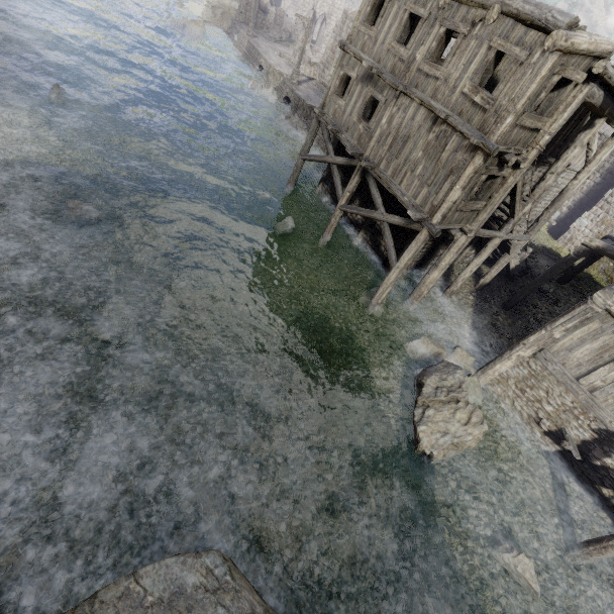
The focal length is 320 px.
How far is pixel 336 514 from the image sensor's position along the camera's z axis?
8.11m

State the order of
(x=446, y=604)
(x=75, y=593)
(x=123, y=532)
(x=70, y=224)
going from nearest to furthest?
(x=75, y=593)
(x=123, y=532)
(x=446, y=604)
(x=70, y=224)

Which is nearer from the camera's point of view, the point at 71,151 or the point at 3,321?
the point at 3,321

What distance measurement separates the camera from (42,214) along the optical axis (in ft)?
37.5

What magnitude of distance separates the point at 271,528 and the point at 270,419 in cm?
263

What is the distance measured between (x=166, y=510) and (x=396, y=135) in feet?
45.1

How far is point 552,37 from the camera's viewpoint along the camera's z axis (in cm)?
796

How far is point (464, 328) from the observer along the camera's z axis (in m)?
14.8

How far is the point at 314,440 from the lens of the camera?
365 inches

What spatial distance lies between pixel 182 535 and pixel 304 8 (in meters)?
61.0

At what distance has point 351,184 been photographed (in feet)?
47.6

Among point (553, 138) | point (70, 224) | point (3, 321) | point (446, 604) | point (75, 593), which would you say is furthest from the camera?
point (553, 138)

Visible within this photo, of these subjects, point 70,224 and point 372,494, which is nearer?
point 372,494

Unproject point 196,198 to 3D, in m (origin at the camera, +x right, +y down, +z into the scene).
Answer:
(-5.40, -5.31, 15.88)

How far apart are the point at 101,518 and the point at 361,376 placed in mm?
8008

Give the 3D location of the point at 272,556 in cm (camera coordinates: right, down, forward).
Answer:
(-75, 539, 699)

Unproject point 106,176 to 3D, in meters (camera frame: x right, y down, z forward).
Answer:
(-8.93, -5.83, 14.54)

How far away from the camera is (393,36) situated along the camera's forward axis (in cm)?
1227

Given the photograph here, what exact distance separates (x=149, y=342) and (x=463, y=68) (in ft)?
42.0

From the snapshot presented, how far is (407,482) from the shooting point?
9291mm

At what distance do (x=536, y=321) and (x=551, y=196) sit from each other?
7.15 meters

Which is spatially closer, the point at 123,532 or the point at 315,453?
the point at 123,532

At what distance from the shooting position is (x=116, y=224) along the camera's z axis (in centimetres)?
1260
